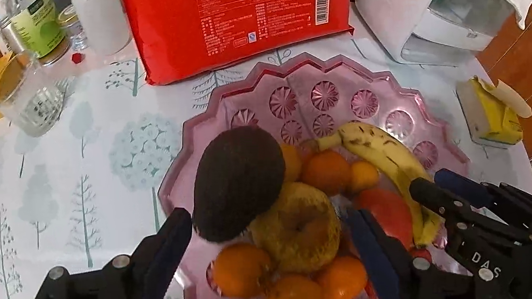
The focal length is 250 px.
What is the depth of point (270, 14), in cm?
24.4
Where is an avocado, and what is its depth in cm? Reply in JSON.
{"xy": [241, 166], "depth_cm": 14.7}
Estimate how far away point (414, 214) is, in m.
0.175
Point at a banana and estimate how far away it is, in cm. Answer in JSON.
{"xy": [365, 141], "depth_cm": 21.2}
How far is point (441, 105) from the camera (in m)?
0.315
